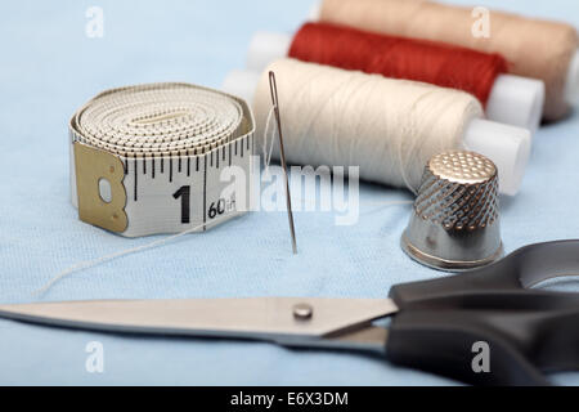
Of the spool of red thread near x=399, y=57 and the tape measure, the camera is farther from the spool of red thread.
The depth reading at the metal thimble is 21.8 cm.
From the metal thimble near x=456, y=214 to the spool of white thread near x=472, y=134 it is 2.8 cm.
